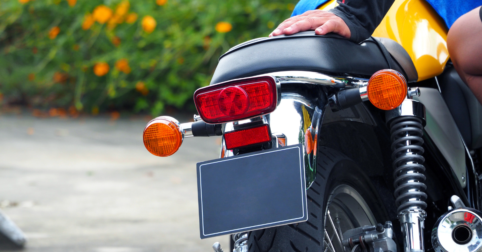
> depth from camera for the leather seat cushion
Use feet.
5 feet
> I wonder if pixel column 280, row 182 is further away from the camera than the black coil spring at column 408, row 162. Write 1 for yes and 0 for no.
0
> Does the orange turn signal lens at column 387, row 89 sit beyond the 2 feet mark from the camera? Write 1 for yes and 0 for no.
1
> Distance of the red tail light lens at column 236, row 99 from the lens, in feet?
5 feet
